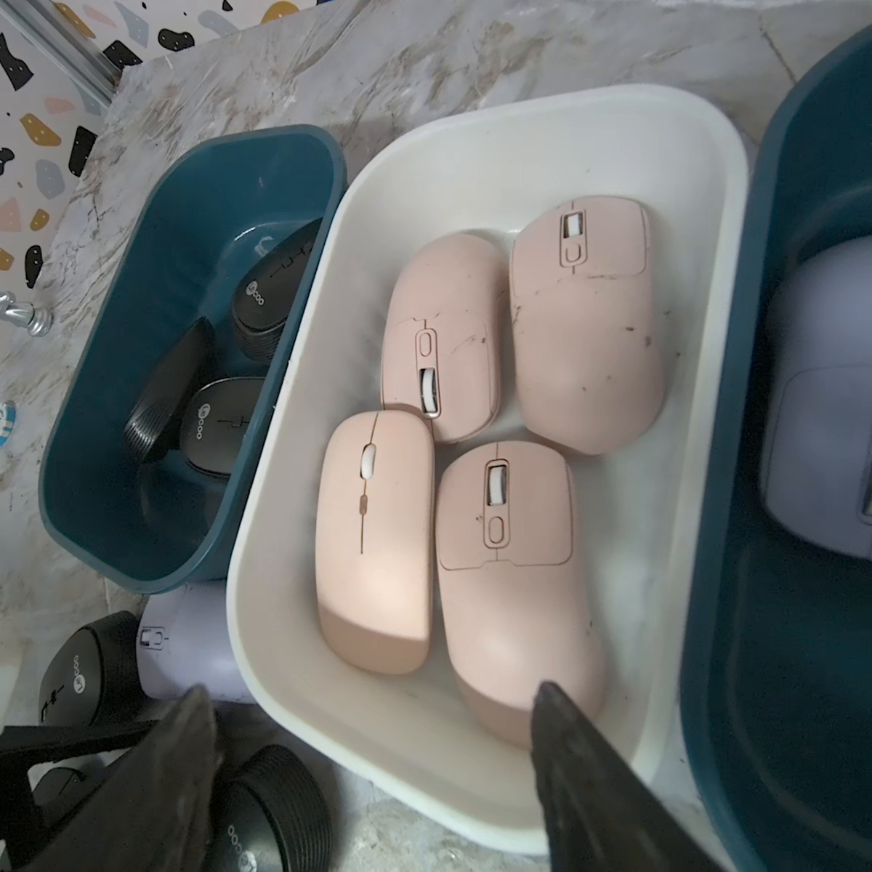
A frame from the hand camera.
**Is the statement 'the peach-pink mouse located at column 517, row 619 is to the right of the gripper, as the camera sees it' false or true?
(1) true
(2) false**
1

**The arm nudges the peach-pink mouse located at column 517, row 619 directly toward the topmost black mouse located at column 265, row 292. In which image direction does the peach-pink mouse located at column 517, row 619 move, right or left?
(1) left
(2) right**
1

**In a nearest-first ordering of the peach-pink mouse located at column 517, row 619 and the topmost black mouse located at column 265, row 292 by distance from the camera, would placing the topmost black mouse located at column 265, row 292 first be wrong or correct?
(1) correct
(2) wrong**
2

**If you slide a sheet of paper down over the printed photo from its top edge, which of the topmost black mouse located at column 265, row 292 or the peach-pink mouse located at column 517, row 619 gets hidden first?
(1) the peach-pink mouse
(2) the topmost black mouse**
2

